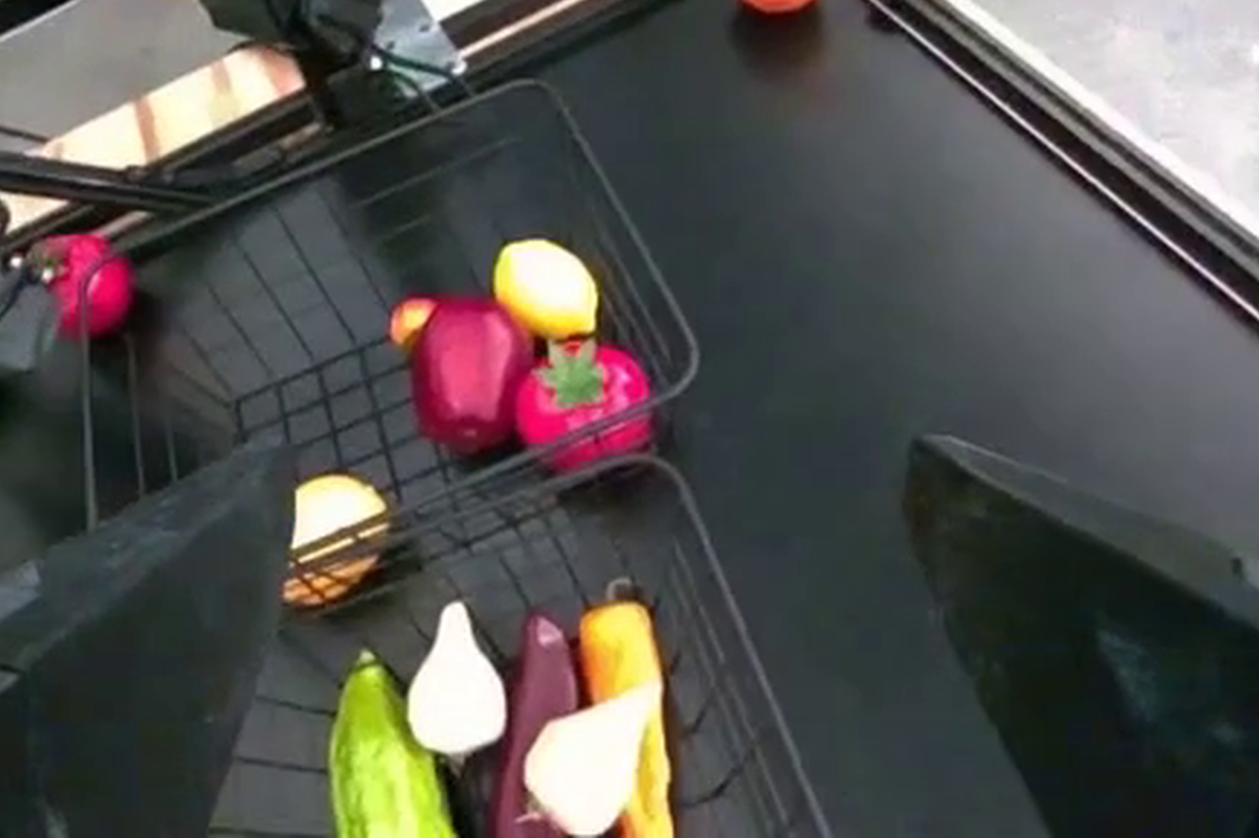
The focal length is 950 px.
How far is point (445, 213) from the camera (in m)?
0.667
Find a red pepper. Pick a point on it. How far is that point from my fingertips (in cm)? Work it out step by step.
Where the fingertips would meet: pixel (617, 479), depth ≈ 10.9 cm
Red pepper: pixel (474, 349), depth ≈ 50.8 cm
Ahead = object depth − fingertip depth = 50.8 − 10.9 = 39.9 cm
Right of the fingertips ≈ -3.8 cm
Down from the fingertips ≈ -0.2 cm
Straight-line distance = √(ahead² + right² + down²) = √(39.9² + (-3.8)² + (-0.2)²) = 40.1 cm
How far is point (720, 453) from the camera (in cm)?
51.6
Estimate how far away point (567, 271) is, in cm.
54.8
